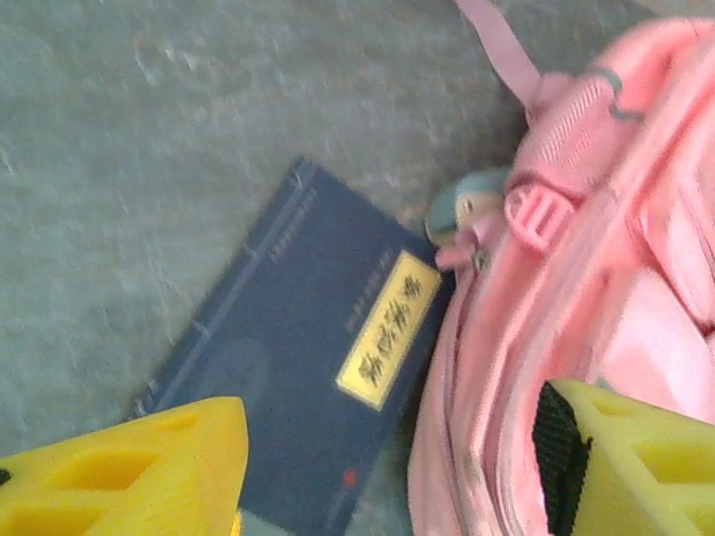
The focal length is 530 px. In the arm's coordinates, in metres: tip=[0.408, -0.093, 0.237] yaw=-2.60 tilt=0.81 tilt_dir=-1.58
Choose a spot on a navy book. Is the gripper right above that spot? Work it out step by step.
Navy book: at (296, 362)
Spot straight below the gripper: (201, 358)
Offset right in the picture: about 0.050 m
Offset up in the picture: about -0.003 m
Picture right, in the arm's axes = (cos(yaw), sin(yaw)) = (cos(-2.60), sin(-2.60)) = (-0.857, -0.516)
Picture up, in the arm's axes = (-sin(yaw), cos(yaw)) = (0.516, -0.857)
Move = offset right * picture right + offset up * picture up = 0.050 * (-0.857, -0.516) + (-0.003) * (0.516, -0.857) = (-0.044, -0.023) m
Target = tip + move = (0.408, -0.093) + (-0.044, -0.023) = (0.364, -0.116) m
Length of the move = sqrt((-0.044)^2 + (-0.023)^2) = 0.050 m
Lined up (within 0.02 m)? 0.050 >= 0.02, so no
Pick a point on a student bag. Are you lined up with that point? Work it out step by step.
Student bag: at (634, 293)
Spot straight below the gripper: (201, 358)
Offset right in the picture: about 0.211 m
Offset up in the picture: about 0.031 m
Picture right, in the arm's axes = (cos(yaw), sin(yaw)) = (cos(-2.60), sin(-2.60)) = (-0.857, -0.516)
Picture up, in the arm's axes = (-sin(yaw), cos(yaw)) = (0.516, -0.857)
Move = offset right * picture right + offset up * picture up = 0.211 * (-0.857, -0.516) + 0.031 * (0.516, -0.857) = (-0.165, -0.135) m
Target = tip + move = (0.408, -0.093) + (-0.165, -0.135) = (0.243, -0.228) m
Length of the move = sqrt((-0.165)^2 + (-0.135)^2) = 0.213 m
Lined up (within 0.02 m)? 0.213 >= 0.02, so no
